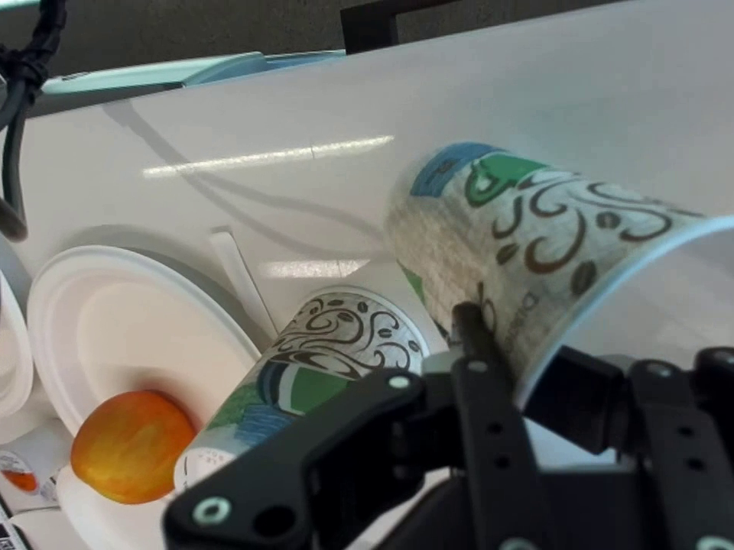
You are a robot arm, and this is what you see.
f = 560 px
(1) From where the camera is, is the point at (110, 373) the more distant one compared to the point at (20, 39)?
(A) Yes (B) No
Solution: (B)
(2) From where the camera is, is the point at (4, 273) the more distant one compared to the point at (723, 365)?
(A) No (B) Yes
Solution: (B)
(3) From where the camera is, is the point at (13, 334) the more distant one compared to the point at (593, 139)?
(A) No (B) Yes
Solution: (B)
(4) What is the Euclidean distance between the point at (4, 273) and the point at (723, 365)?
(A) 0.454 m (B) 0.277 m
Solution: (A)
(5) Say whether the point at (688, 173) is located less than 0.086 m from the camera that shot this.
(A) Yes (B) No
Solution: (B)
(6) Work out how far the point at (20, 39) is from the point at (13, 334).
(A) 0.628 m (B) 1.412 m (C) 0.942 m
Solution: (B)
